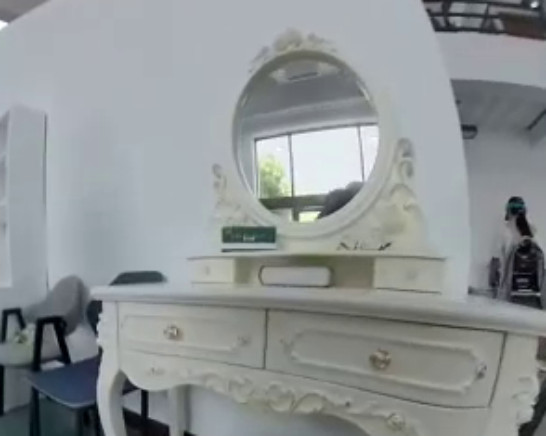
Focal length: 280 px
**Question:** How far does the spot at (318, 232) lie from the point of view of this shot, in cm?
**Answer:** Around 79.4 cm

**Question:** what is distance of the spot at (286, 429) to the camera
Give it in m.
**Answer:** Around 0.781 m

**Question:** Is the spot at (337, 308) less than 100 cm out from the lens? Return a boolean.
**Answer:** True

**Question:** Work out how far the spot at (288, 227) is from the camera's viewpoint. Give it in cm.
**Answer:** Around 81.1 cm

